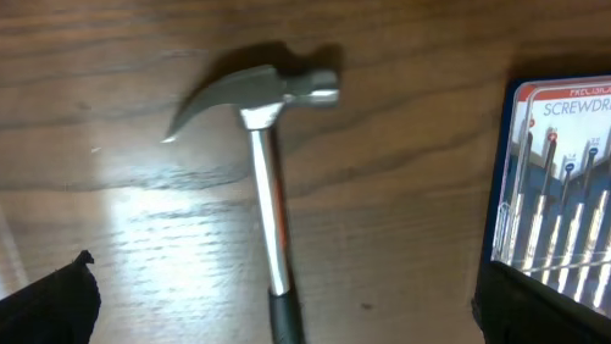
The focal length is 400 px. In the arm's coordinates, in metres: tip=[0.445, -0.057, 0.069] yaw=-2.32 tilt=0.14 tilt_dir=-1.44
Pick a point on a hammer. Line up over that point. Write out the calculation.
Hammer: at (257, 90)
Going straight down, the gripper lands at: (267, 176)
Error right in the picture ≈ -0.004 m
Error up in the picture ≈ 0.039 m
Picture right, in the arm's axes = (cos(yaw), sin(yaw)) = (cos(-2.32), sin(-2.32)) = (-0.681, -0.732)
Picture up, in the arm's axes = (-sin(yaw), cos(yaw)) = (0.732, -0.681)
Move = error right × picture right + error up × picture up = -0.004 × (-0.681, -0.732) + 0.039 × (0.732, -0.681) = (0.031, -0.024) m
New position = tip + move = (0.445, -0.057) + (0.031, -0.024) = (0.476, -0.081) m
Length of the move = √(0.031² + (-0.024)²) = 0.039 m
Already lined up (within 0.02 m)? 0.039 ≥ 0.02, so no
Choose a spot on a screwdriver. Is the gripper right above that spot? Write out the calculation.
Screwdriver: at (599, 210)
Going straight down, the gripper lands at: (267, 176)
Error right in the picture ≈ 0.152 m
Error up in the picture ≈ -0.020 m
Picture right, in the arm's axes = (cos(yaw), sin(yaw)) = (cos(-2.32), sin(-2.32)) = (-0.681, -0.732)
Picture up, in the arm's axes = (-sin(yaw), cos(yaw)) = (0.732, -0.681)
Move = error right × picture right + error up × picture up = 0.152 × (-0.681, -0.732) + (-0.020) × (0.732, -0.681) = (-0.118, -0.098) m
New position = tip + move = (0.445, -0.057) + (-0.118, -0.098) = (0.327, -0.155) m
Length of the move = √((-0.118)² + (-0.098)²) = 0.153 m
Lined up (within 0.02 m)? 0.153 ≥ 0.02, so no
